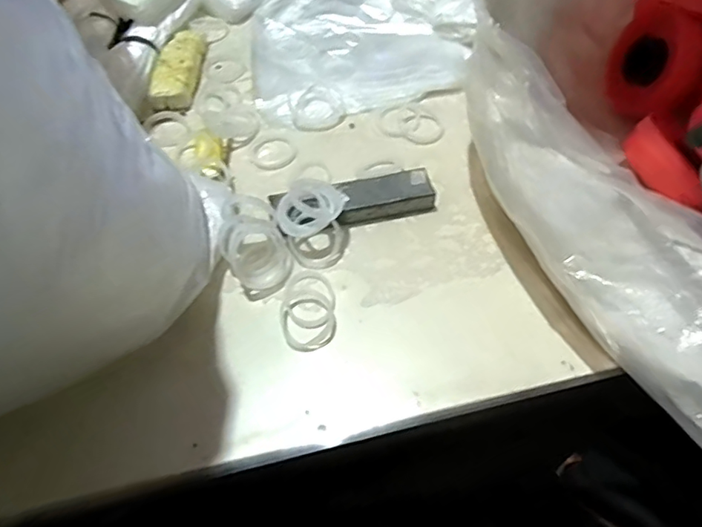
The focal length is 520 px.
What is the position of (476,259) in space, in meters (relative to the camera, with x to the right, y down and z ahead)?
(0.140, -0.005, 0.585)

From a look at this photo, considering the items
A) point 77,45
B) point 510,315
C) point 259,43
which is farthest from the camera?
point 259,43

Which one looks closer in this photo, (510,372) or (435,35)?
(510,372)

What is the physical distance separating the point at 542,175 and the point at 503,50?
0.146 m

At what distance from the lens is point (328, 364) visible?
0.528 m

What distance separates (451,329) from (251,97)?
1.446ft

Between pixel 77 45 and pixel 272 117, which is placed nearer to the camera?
pixel 77 45

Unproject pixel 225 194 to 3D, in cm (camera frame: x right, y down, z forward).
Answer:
(-14.6, -7.9, 60.6)

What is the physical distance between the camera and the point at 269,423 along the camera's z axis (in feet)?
1.623

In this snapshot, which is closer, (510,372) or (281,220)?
(510,372)

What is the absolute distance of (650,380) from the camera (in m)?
0.474

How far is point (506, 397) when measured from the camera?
19.87 inches

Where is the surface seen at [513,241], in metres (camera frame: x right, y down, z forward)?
(0.183, -0.025, 0.589)

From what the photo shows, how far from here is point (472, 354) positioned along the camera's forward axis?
1.732 ft

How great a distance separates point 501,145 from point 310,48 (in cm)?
37.2

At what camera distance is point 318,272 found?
584 millimetres

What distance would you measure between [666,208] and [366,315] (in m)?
0.306

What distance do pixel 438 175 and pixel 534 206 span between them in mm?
158

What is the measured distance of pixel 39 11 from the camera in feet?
1.066

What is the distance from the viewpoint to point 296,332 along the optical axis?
1.787 ft

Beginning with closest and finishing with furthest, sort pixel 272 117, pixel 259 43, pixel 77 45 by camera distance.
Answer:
pixel 77 45
pixel 272 117
pixel 259 43

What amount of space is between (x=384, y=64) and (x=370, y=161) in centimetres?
18.0

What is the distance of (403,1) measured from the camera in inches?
32.18
